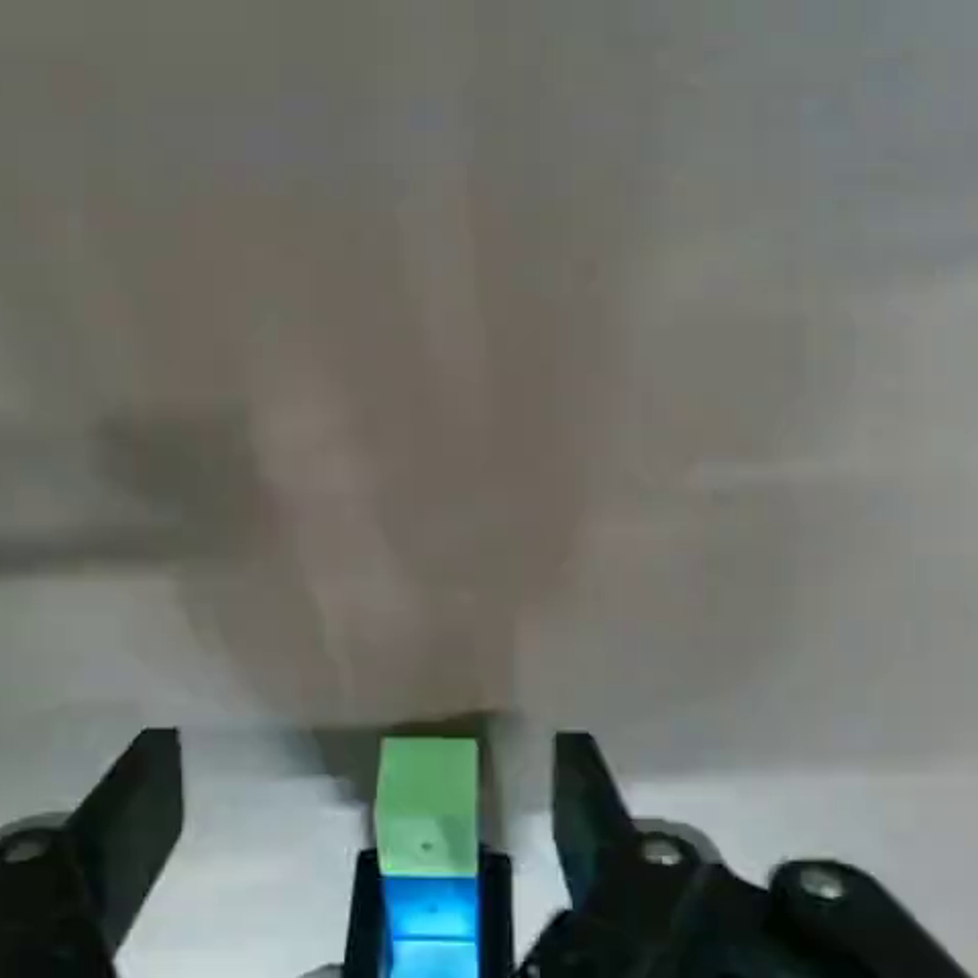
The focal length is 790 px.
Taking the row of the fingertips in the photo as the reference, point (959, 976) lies below it.
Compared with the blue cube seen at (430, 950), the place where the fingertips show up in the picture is higher.
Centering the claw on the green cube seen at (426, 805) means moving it 11 millimeters right and 4 millimeters down.
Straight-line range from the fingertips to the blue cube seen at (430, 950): 40 millimeters.
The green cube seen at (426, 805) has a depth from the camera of 145 millimeters.
